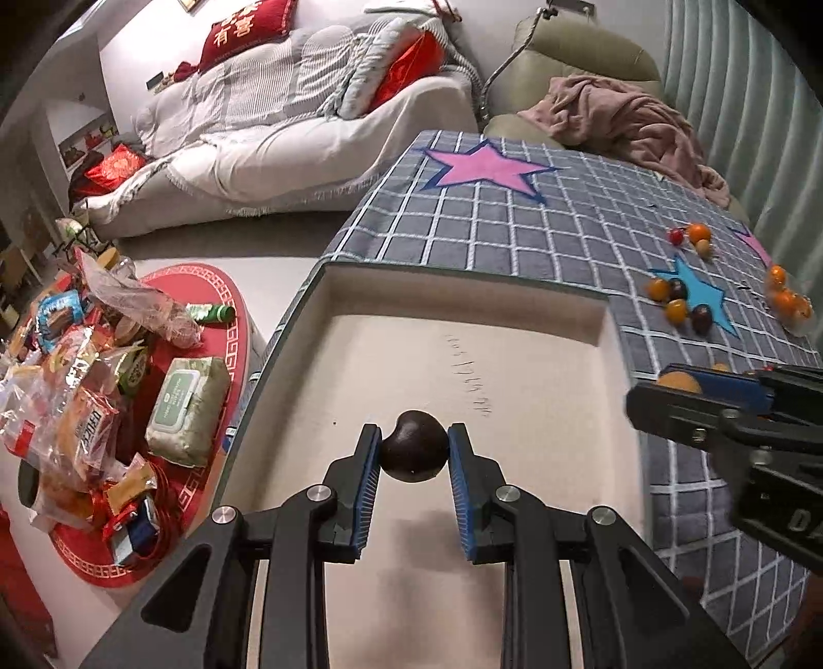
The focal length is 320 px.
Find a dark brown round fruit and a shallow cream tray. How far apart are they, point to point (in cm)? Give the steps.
Dark brown round fruit: pixel (413, 453), depth ≈ 10.7 cm
Shallow cream tray: pixel (464, 288), depth ≈ 21.4 cm
Gap in the image plane ≈ 8.6 cm
Depth gap = 21.4 − 10.7 = 10.7 cm
Total distance = √(gap in the image plane² + depth gap²) = √(8.6² + 10.7²) = 13.7 cm
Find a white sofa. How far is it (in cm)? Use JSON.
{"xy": [289, 133], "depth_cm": 87.5}
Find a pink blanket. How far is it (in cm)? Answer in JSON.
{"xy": [616, 119], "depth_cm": 60.4}
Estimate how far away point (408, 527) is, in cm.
14.3
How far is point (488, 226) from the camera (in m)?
0.297
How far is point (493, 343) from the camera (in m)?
0.208
